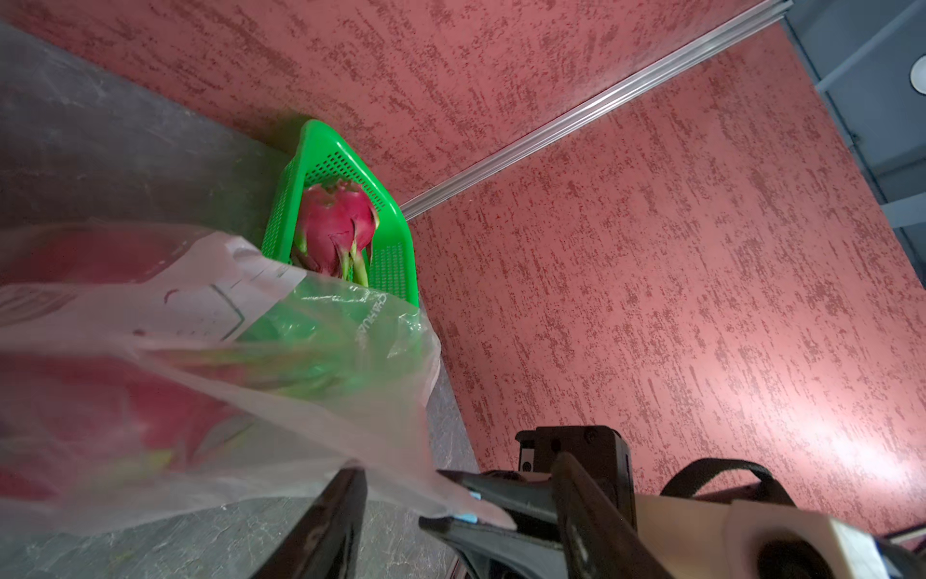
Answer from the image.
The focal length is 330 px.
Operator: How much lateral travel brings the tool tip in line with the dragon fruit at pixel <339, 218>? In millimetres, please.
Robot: The lateral offset of the dragon fruit at pixel <339, 218> from the gripper fingertips is 166 mm left.
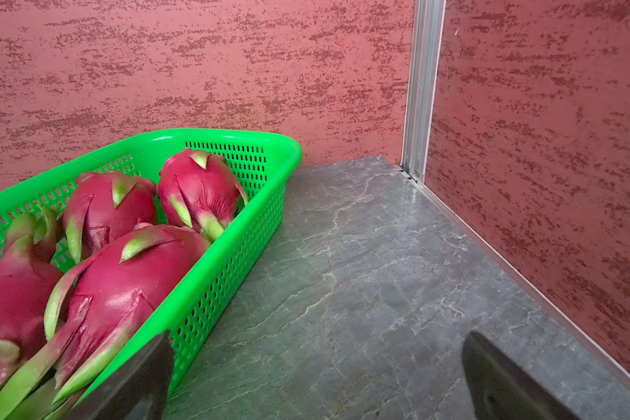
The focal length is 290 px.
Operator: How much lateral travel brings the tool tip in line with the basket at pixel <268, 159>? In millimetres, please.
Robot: The lateral offset of the basket at pixel <268, 159> from the gripper fingertips is 67 mm left.
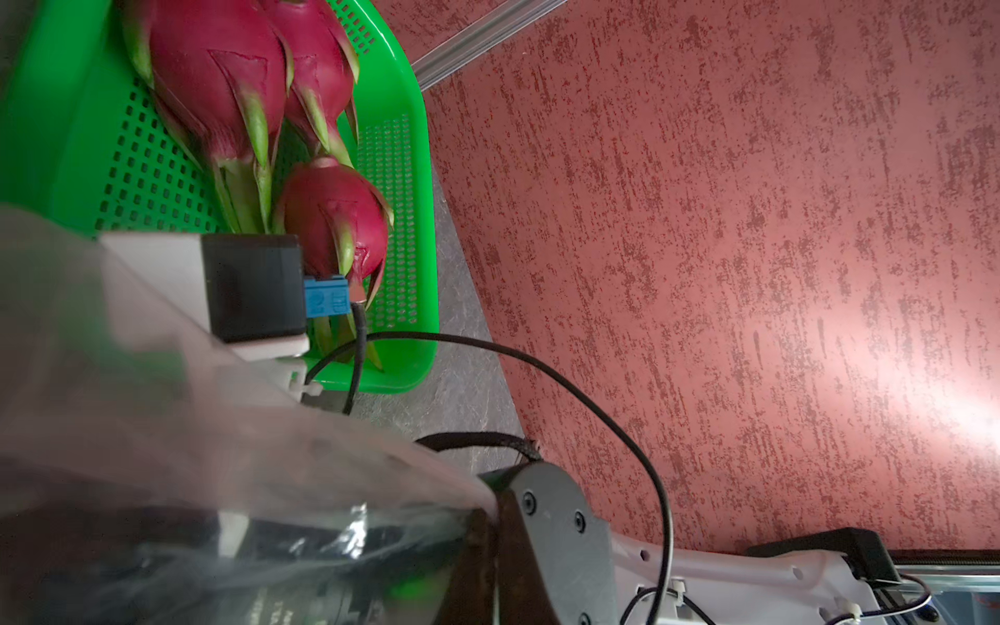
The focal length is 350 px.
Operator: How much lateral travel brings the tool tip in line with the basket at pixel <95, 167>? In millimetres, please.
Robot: The lateral offset of the basket at pixel <95, 167> from the gripper fingertips is 244 mm left.
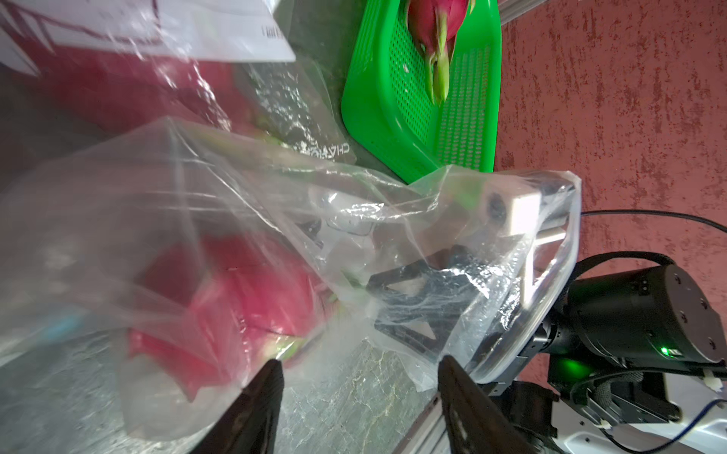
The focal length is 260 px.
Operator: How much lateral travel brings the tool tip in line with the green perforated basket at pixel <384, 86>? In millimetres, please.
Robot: The lateral offset of the green perforated basket at pixel <384, 86> from the gripper fingertips is 20 mm right.
